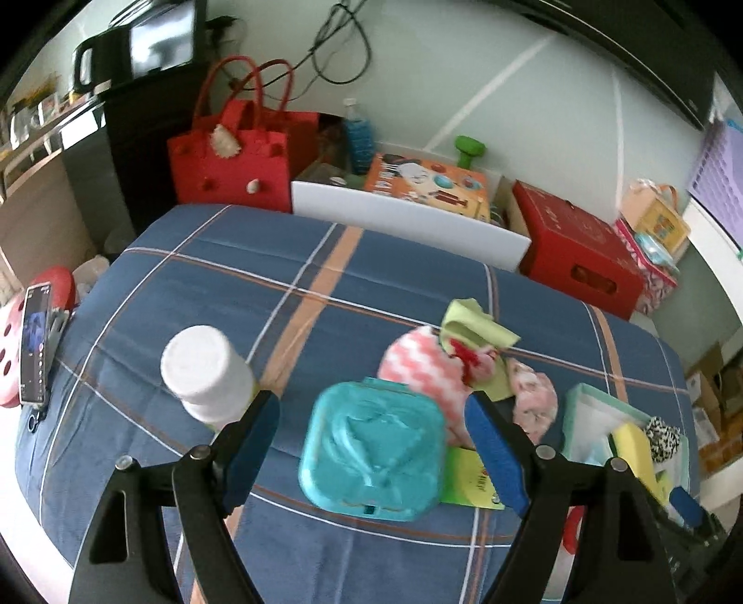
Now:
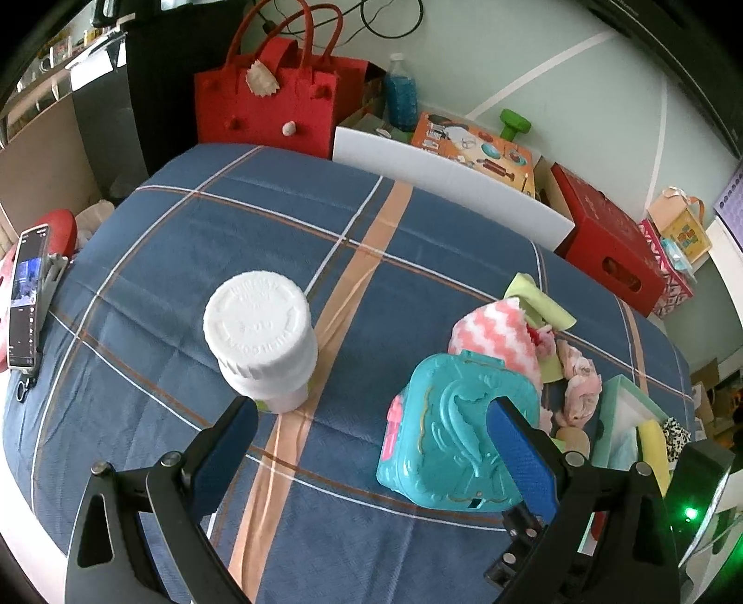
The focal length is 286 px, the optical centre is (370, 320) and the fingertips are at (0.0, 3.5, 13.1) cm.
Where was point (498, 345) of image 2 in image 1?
[413, 370]
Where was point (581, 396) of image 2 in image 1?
[527, 411]
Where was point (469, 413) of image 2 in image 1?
[361, 430]
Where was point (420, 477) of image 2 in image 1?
[316, 484]
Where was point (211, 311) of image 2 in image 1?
[167, 355]
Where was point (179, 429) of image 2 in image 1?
[160, 451]
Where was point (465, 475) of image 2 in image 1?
[356, 484]
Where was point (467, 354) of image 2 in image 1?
[369, 381]
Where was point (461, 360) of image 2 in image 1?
[360, 386]
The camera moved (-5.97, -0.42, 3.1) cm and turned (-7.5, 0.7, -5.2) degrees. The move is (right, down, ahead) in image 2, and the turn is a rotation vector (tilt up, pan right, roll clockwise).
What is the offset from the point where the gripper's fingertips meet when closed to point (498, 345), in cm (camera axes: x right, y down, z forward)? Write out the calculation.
In image 1: (413, 370)
Lens distortion: too large to triangulate
Depth ≈ 17.9 cm
Right of the camera ≈ 8.7 cm
Down from the camera ≈ 1.7 cm
Offset = (right, down, depth) - fingertips = (8.7, 1.7, 17.9) - (0.0, 3.5, 13.1) = (8.7, -1.8, 4.8) cm
Between the fingers? no
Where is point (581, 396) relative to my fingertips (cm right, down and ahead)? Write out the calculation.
In image 1: (527, 411)
Lens distortion: too large to triangulate
Depth ≈ 20.5 cm
Right of the camera ≈ 19.6 cm
Down from the camera ≈ 7.1 cm
Offset = (right, down, depth) - fingertips = (19.6, 7.1, 20.5) - (0.0, 3.5, 13.1) = (19.6, 3.6, 7.4) cm
Between the fingers? no
